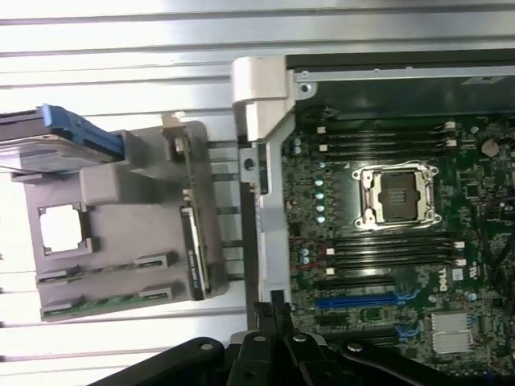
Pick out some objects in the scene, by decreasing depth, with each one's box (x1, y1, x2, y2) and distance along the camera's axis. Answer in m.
gray parts tray: [13, 119, 228, 320]; 0.369 m
green computer motherboard: [282, 116, 515, 375]; 0.364 m
open computer chassis: [233, 50, 515, 376]; 0.363 m

